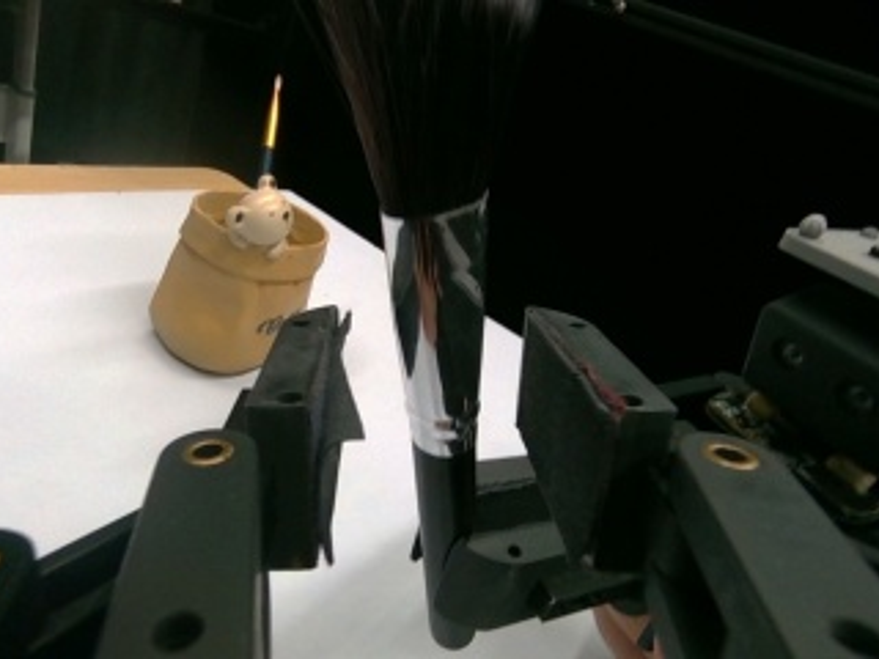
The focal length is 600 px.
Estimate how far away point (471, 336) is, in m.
0.094
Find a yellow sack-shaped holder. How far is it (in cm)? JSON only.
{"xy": [234, 286], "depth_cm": 29.1}
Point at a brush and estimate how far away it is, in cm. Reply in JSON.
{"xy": [424, 53], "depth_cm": 6.8}
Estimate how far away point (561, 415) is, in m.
0.087
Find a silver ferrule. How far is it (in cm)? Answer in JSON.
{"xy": [435, 253], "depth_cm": 8.4}
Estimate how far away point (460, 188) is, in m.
0.079
